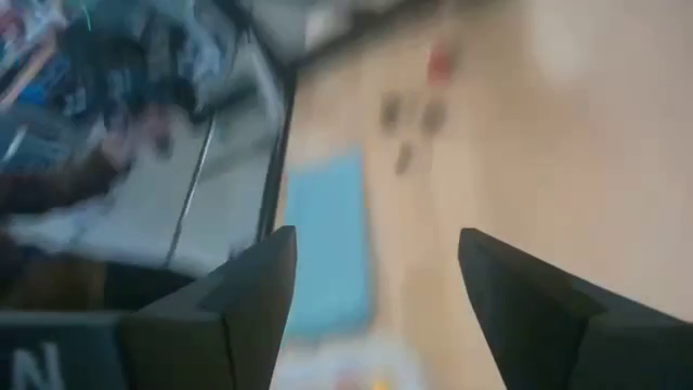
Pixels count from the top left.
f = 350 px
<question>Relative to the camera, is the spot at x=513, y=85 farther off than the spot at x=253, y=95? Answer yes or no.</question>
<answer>no</answer>
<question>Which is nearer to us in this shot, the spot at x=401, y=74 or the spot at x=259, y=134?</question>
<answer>Between the spot at x=401, y=74 and the spot at x=259, y=134, the one closer to the camera is the spot at x=401, y=74.</answer>
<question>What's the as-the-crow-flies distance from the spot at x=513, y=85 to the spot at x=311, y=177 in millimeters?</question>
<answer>The distance separating the spot at x=513, y=85 and the spot at x=311, y=177 is roughly 264 millimeters.</answer>
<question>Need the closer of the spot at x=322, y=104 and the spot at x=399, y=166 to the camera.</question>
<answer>Out of the spot at x=322, y=104 and the spot at x=399, y=166, closest to the camera is the spot at x=399, y=166.</answer>
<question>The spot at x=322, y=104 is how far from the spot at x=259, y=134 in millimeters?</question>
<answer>The 3D distance between the spot at x=259, y=134 and the spot at x=322, y=104 comes to 129 millimeters.</answer>
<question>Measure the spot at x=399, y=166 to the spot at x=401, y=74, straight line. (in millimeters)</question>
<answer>From the spot at x=399, y=166 to the spot at x=401, y=74 it is 159 millimeters.</answer>
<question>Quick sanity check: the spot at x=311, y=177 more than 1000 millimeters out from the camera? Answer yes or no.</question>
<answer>no</answer>
